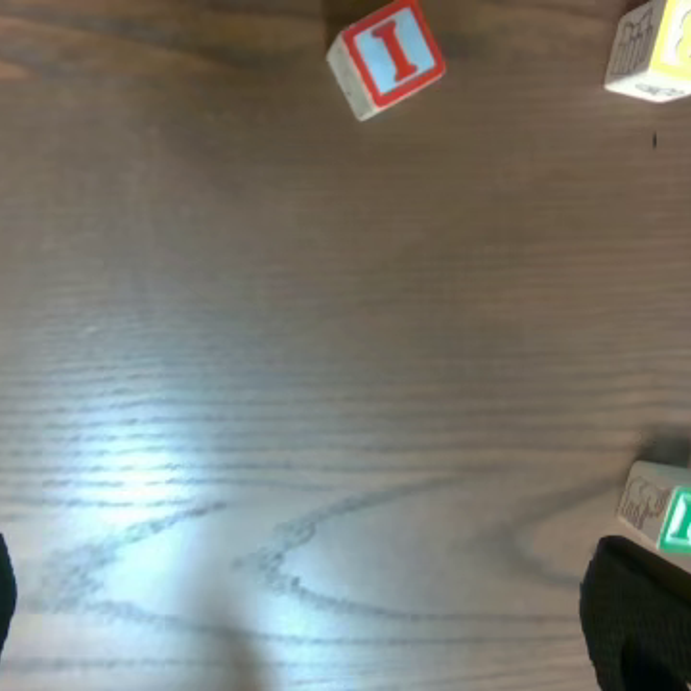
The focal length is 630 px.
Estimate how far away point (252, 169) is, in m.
0.251
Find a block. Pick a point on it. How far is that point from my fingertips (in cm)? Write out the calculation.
Where the fingertips would meet: pixel (286, 567), depth ≈ 9.5 cm
Block: pixel (388, 64), depth ≈ 21.9 cm
Forward = object depth − fingertip depth = 21.9 − 9.5 = 12.4 cm
Right of the fingertips ≈ 3.5 cm
Down from the fingertips ≈ -13.3 cm
Total distance = √(forward² + right² + down²) = √(12.4² + 3.5² + (-13.3)²) = 18.5 cm
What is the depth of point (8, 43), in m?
0.233
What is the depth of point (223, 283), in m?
0.259
